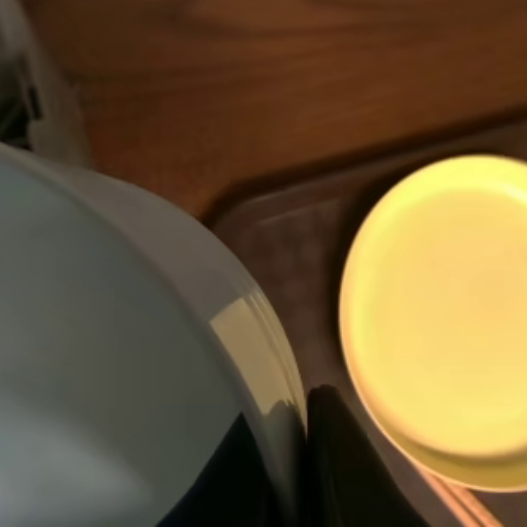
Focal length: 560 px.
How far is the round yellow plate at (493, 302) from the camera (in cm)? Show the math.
Actual size ≈ 19.0 cm
Edges: (492, 157), (492, 490)
Size in pixels = 490 - 157 = 333 px
Depth = focal length * actual size / size in pixels = 560 * 19.0 / 333 = 32.0 cm
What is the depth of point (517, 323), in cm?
33.4
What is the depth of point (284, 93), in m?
0.343
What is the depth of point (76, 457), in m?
0.137
